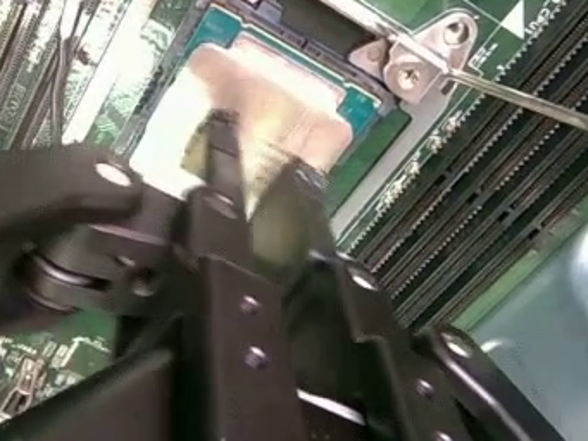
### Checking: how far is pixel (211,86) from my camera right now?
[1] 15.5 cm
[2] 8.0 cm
[1]

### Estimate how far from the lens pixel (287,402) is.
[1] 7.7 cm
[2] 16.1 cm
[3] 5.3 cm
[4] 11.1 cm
[1]

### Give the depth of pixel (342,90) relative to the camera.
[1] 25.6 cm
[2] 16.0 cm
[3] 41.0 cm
[2]

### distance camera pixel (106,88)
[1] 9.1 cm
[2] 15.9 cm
[2]

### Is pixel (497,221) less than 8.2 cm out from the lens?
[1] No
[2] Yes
[1]

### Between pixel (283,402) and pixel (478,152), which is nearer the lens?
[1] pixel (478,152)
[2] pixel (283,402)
[2]

